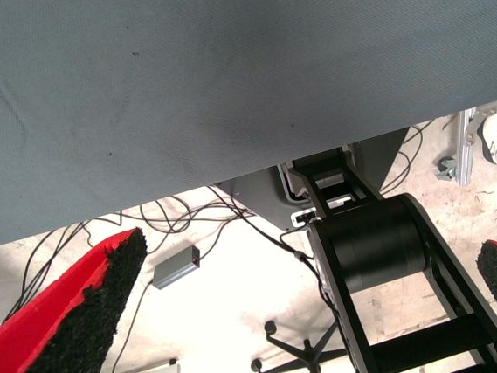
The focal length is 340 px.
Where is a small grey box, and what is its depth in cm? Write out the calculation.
Location: (168, 272)
Opposite edges: (152, 280), (199, 253)
Apparent span = sqrt((199 - 152)^2 + (280 - 253)^2) = 54 px
Physical span ≈ 23.0 cm
Depth = focal length * physical span / apparent span = 340 * 23.0 / 54 = 144.8 cm
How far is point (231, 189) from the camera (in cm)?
91.7
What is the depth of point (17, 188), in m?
0.195
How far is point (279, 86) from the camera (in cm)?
19.2
